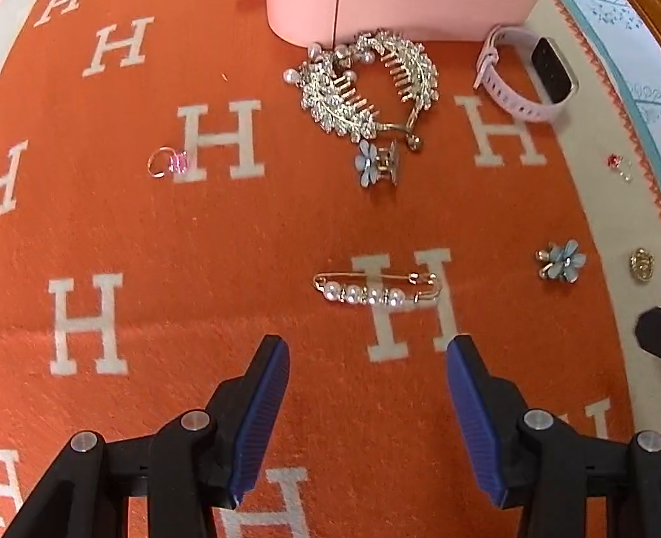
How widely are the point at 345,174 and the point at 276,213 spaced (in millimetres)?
37

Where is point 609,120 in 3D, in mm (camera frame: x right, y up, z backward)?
(184, 96, -201)

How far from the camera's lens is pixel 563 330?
0.165m

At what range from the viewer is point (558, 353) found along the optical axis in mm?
162

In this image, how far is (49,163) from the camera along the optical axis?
17.8 centimetres

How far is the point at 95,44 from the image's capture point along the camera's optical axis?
0.202 m

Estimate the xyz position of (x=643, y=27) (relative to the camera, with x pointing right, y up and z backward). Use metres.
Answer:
(0.308, 0.237, -0.245)

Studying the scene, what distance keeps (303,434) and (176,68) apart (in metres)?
0.201

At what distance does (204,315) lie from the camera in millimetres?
162

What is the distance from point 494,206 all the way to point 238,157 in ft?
0.415

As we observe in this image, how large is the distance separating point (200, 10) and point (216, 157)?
12.1 cm

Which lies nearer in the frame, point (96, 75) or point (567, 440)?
point (567, 440)

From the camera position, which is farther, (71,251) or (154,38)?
(154,38)

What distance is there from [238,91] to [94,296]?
12.6 cm

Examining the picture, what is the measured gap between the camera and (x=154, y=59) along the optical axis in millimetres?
198

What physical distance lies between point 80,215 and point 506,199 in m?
0.215

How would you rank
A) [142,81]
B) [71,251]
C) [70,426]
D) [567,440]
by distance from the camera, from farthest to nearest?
[142,81] > [71,251] > [70,426] > [567,440]

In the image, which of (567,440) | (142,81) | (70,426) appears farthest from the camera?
(142,81)

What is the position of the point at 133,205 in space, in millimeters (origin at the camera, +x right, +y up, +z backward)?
(-96, 29, -174)

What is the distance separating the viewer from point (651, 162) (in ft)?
0.647

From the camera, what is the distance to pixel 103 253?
167 millimetres

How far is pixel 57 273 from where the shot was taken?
16.4cm

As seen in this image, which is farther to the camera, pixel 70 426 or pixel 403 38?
pixel 403 38
